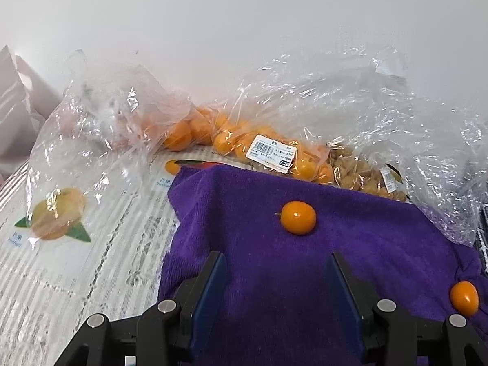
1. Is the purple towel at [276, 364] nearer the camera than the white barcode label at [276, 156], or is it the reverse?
The purple towel
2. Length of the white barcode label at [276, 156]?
2.3 inches
